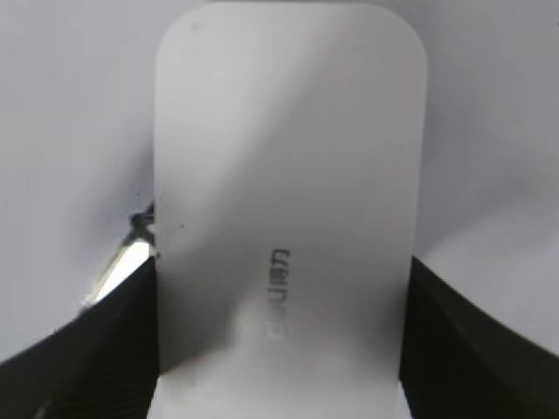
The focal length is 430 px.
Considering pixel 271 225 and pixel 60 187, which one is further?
pixel 60 187

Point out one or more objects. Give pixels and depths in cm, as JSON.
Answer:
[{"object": "eraser", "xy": [285, 210], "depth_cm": 9.8}]

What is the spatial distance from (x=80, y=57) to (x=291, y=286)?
3.46 inches

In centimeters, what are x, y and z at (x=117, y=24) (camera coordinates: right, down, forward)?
(-4.6, -4.7, 12.1)

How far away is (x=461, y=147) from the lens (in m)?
0.132

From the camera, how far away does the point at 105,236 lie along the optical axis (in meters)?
0.135

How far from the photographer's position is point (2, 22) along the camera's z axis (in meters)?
0.121

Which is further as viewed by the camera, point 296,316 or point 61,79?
point 61,79

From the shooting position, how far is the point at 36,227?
0.440 feet

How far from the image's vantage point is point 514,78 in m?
0.128

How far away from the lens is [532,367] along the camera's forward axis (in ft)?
0.220

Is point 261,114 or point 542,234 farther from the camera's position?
point 542,234

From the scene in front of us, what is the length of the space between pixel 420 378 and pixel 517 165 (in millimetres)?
76

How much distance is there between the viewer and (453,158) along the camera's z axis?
0.133 metres

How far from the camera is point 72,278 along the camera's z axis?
138 mm

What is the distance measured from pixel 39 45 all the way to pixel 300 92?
80 millimetres

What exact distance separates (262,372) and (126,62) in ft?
0.304

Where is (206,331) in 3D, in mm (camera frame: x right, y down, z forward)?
(-18, 34, 106)
